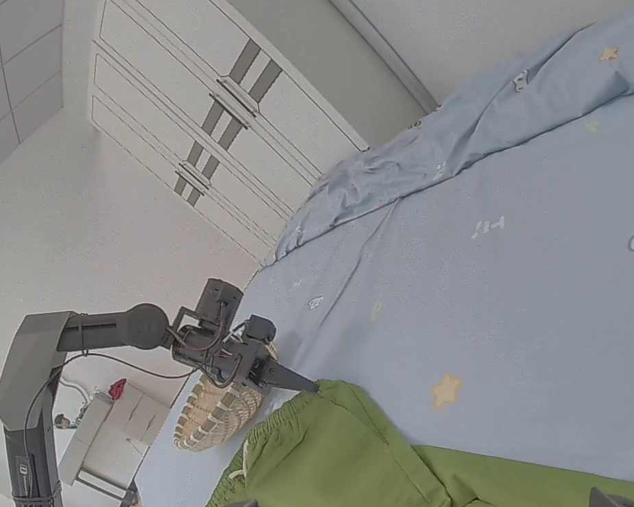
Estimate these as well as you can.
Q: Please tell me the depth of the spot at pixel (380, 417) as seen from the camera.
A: Approximately 32.3 cm.
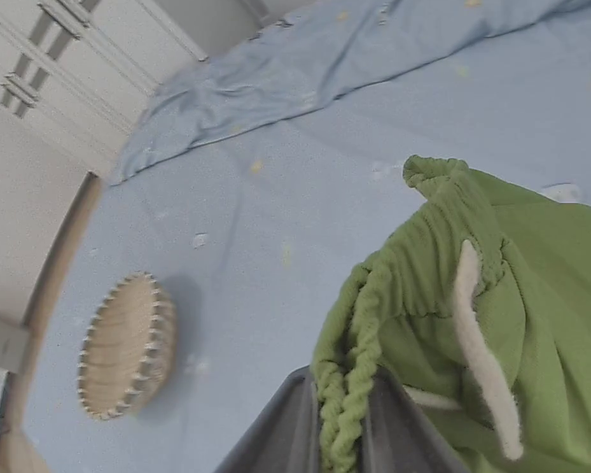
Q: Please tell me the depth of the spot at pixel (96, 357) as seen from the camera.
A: Approximately 62.4 cm.
